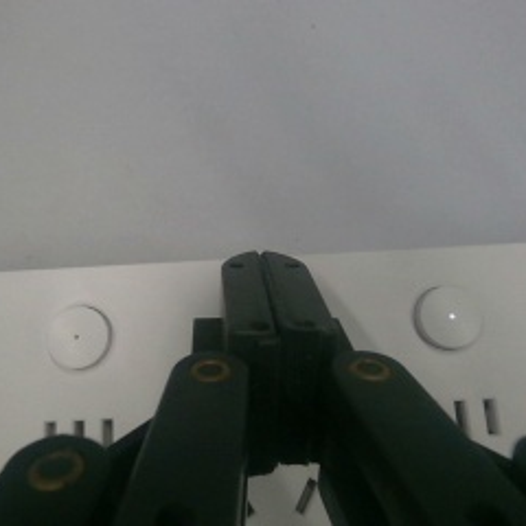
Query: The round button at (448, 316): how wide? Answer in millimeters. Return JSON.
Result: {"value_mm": 15}
